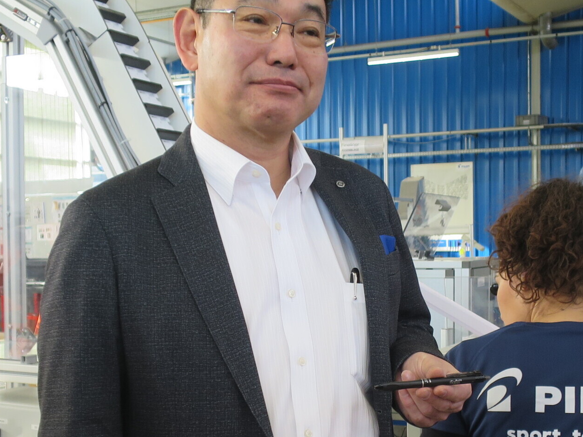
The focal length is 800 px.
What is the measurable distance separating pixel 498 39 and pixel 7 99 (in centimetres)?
1094

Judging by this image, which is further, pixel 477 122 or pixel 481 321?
pixel 477 122

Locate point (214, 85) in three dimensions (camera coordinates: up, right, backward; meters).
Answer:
(0.18, -0.10, -1.10)

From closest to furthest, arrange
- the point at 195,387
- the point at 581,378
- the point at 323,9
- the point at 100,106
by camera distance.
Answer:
1. the point at 195,387
2. the point at 323,9
3. the point at 581,378
4. the point at 100,106

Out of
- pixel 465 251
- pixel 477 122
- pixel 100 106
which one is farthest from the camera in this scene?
pixel 477 122

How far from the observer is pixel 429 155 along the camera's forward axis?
13.4 meters

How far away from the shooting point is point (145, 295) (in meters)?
0.99

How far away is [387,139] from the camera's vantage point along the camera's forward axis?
11.1 metres

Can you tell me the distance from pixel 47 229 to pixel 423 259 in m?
2.58

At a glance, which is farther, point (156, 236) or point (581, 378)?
point (581, 378)

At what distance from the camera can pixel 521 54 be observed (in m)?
12.7

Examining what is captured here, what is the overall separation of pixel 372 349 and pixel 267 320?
7.1 inches

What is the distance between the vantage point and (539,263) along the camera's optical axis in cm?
159

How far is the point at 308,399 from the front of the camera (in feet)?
3.46

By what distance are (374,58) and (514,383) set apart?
1115 cm

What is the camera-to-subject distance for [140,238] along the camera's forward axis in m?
1.01

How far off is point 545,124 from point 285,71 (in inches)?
469

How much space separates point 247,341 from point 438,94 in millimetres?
12911

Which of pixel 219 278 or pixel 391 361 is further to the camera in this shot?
pixel 391 361

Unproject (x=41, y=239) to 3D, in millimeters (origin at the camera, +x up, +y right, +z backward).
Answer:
(-83, -981, -3214)

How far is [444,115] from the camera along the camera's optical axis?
44.0 ft

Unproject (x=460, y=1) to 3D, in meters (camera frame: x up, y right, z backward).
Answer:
(3.58, 2.80, -13.15)

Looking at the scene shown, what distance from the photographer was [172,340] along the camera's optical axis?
990 mm
